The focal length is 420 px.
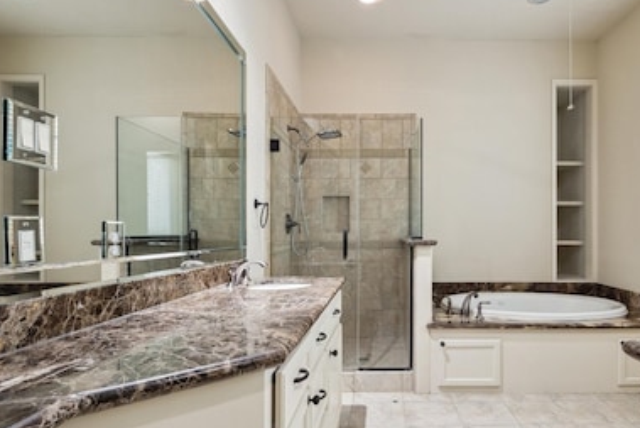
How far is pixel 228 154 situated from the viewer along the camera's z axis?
212 cm

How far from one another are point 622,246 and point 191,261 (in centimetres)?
327

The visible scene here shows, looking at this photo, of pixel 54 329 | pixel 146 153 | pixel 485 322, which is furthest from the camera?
pixel 485 322

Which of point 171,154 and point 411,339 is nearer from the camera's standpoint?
point 171,154

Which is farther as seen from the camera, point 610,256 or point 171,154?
point 610,256

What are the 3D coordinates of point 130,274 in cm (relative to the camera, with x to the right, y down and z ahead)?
(-59, 20, 148)

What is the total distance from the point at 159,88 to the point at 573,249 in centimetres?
378

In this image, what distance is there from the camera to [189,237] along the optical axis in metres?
1.87

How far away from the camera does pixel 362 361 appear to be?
3101 mm

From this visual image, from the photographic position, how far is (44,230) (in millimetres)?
1130

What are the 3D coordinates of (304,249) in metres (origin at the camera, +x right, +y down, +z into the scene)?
(-0.08, 0.29, 3.39)

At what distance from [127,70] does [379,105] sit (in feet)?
8.94

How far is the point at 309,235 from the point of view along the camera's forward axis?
3410mm

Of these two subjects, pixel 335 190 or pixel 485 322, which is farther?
pixel 335 190

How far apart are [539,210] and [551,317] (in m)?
1.23

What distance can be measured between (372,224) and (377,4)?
167 centimetres

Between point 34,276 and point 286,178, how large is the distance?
2088 millimetres

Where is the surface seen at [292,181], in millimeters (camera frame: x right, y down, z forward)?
(-165, -229, 3273)

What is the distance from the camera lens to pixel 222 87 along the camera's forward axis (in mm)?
2036

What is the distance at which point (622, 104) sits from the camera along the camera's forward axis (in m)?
3.17

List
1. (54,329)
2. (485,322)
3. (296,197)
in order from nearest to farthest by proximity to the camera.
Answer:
(54,329) < (485,322) < (296,197)

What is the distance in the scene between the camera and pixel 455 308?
127 inches

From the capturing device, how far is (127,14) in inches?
56.6
